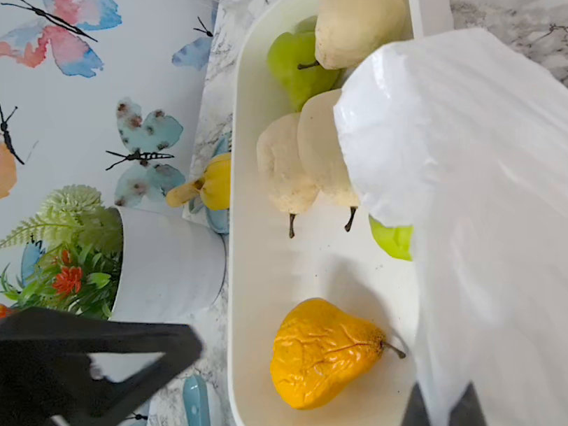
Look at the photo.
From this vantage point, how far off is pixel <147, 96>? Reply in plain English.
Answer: The depth at pixel <147, 96> is 77.6 cm.
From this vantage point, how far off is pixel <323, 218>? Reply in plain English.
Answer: The depth at pixel <323, 218> is 46.3 cm.
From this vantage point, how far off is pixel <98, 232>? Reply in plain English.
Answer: The depth at pixel <98, 232> is 58.3 cm.
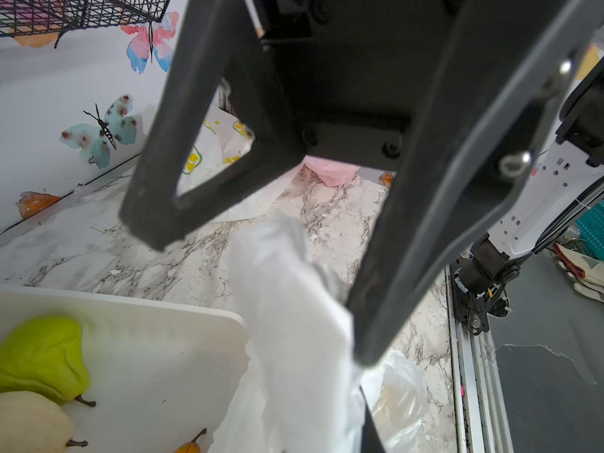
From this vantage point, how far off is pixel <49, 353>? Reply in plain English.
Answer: The depth at pixel <49, 353> is 28.4 cm.
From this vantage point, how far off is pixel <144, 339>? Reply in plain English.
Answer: The depth at pixel <144, 339> is 35.4 cm.
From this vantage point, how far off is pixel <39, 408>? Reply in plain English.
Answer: The depth at pixel <39, 408> is 25.2 cm.
